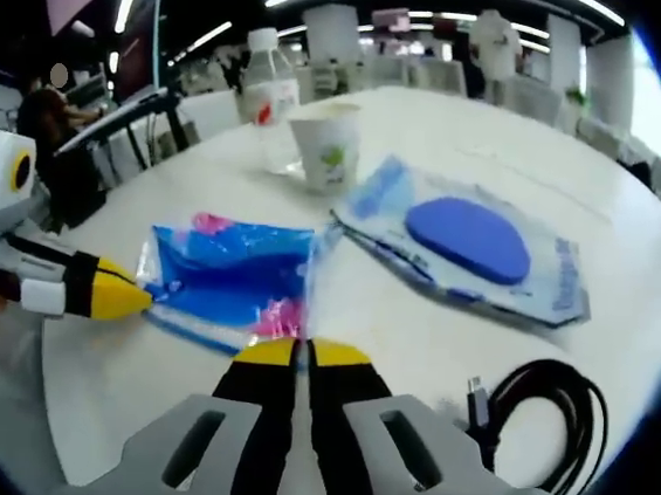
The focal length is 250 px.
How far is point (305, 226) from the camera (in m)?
0.213
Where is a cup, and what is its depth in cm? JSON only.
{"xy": [324, 128], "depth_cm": 19.7}
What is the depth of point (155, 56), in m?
0.359
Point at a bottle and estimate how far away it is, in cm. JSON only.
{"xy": [269, 81], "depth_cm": 23.0}
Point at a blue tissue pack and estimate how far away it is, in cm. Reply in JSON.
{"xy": [459, 242], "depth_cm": 15.1}
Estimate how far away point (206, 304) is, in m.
0.154
